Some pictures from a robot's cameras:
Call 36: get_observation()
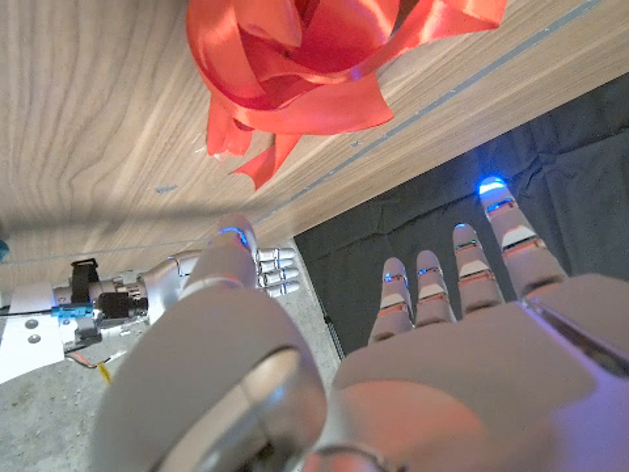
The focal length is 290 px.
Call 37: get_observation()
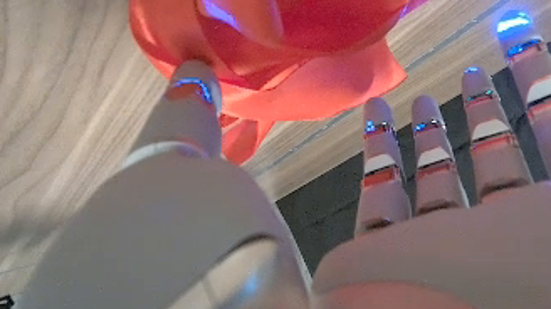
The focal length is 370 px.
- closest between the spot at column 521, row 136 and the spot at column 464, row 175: spot at column 521, row 136
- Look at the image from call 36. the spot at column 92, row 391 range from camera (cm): 65.1
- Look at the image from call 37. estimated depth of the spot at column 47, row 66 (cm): 17.3
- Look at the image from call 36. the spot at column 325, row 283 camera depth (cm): 102.7
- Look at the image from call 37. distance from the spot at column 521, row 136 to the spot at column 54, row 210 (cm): 64.3
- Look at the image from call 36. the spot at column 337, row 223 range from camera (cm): 92.6
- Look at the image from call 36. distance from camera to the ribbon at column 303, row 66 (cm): 17.0
